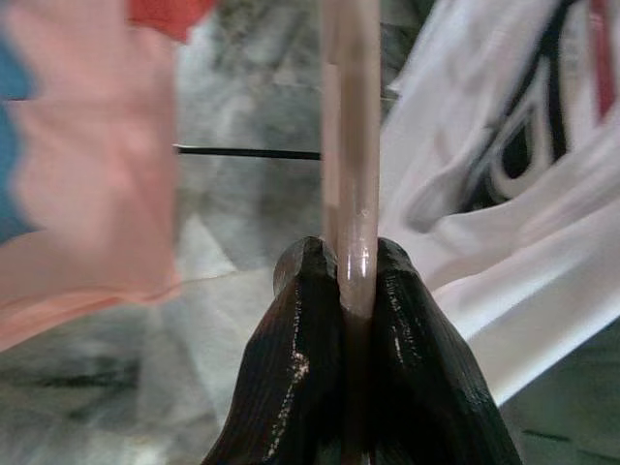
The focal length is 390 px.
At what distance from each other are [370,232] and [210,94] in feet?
3.315

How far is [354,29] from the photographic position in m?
0.063

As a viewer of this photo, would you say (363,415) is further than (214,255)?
No

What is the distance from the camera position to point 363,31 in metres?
0.063

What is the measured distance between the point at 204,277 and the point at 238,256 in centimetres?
8.2

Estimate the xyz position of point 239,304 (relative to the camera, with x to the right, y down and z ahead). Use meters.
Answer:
(-0.143, 0.152, 0.784)

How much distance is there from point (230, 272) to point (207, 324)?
4.45 inches

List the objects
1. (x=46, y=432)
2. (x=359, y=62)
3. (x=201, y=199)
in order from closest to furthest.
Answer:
(x=359, y=62) < (x=46, y=432) < (x=201, y=199)

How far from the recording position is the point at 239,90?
0.999 meters

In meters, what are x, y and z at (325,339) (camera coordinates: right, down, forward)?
(0.002, 0.017, 0.060)

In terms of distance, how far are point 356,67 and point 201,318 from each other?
2.477ft

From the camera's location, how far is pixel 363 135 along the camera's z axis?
65 mm

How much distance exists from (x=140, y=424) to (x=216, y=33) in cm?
96.1

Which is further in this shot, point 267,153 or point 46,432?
point 267,153

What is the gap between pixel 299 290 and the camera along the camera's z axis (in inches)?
2.60

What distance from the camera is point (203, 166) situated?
2.943ft

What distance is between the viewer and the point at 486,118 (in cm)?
32.6

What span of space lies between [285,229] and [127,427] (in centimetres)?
46.5

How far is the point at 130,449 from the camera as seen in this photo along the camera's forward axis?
25.16 inches

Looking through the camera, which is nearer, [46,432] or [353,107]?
[353,107]

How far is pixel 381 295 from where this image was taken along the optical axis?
6.7cm

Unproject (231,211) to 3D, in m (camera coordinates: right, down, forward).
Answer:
(-0.177, -0.037, 0.868)

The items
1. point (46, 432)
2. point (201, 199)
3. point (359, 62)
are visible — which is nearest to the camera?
point (359, 62)
